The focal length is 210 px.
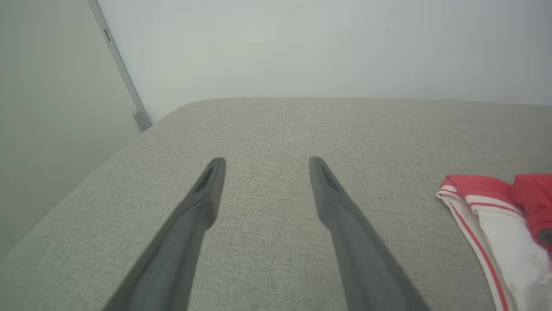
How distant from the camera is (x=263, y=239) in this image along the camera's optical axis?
0.642 feet

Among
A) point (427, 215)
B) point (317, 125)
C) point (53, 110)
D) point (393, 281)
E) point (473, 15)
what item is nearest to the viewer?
point (393, 281)

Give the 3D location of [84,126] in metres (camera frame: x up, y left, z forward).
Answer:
(0.064, 0.599, 0.636)

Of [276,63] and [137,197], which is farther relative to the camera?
[276,63]

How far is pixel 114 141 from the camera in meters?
0.746

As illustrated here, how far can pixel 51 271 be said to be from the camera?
0.193 m

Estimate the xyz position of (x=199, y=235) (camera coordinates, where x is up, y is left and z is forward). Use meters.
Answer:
(-0.032, 0.028, 0.076)

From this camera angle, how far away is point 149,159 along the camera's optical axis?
0.321 meters

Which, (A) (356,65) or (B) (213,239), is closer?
(B) (213,239)

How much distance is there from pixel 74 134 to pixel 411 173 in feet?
2.783

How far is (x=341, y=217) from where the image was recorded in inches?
2.80

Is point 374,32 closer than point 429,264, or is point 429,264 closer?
point 429,264

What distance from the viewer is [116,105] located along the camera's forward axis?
73.6cm

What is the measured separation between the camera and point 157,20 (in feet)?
2.044

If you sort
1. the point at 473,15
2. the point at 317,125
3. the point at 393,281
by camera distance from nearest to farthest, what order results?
the point at 393,281 → the point at 317,125 → the point at 473,15

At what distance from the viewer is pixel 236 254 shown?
0.188m

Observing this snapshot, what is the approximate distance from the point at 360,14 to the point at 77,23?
788 millimetres

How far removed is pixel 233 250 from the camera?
0.191m

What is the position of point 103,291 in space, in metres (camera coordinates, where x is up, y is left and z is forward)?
(-0.126, 0.151, 0.174)

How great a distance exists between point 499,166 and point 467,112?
6.03 inches

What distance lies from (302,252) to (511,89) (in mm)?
729

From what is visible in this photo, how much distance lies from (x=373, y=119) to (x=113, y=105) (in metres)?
0.830

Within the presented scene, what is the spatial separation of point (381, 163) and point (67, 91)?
2.677 ft
